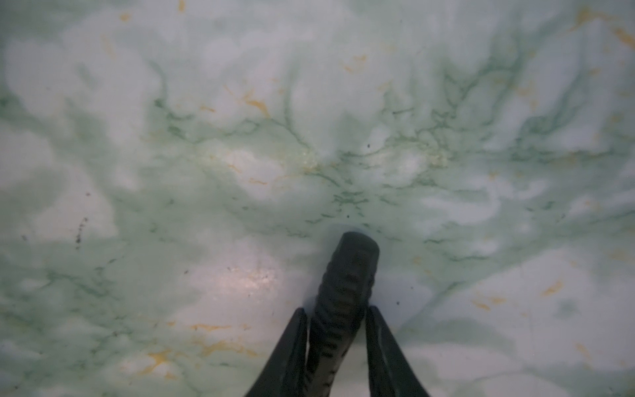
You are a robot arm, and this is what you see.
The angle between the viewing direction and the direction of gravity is 13 degrees.
